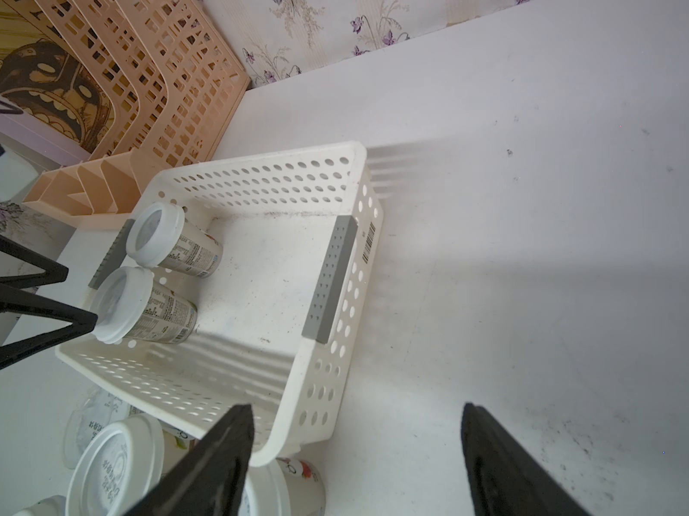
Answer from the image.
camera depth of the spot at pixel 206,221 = 41.3 cm
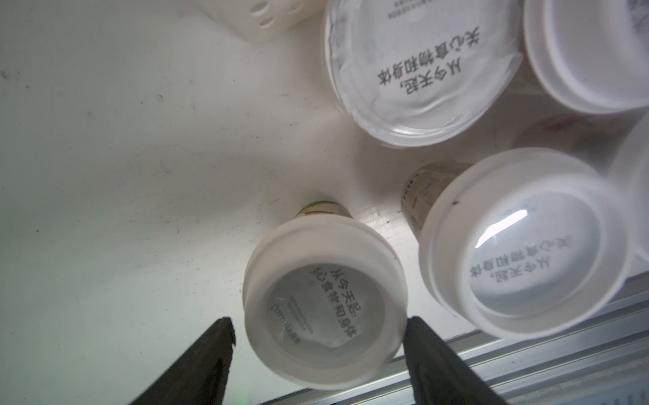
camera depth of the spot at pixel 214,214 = 15.9 cm
